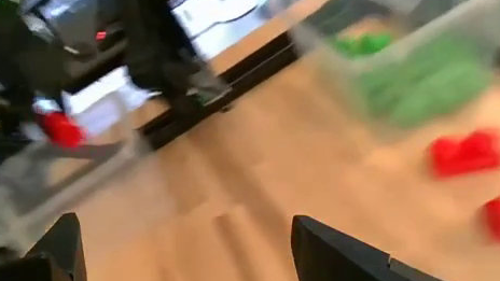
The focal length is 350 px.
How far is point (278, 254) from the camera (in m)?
0.416
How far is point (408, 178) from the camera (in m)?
0.398
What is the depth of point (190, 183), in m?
0.566
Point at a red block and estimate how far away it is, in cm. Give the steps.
Pixel: (466, 156)
Edge pixels: (465, 138), (471, 171)
Size in the image = √((471 - 465)² + (171 - 138)²) = 34 px
Actual size ≈ 3.5 cm
Depth = focal length · actual size / size in the image = 350 · 3.5 / 34 = 36.0 cm
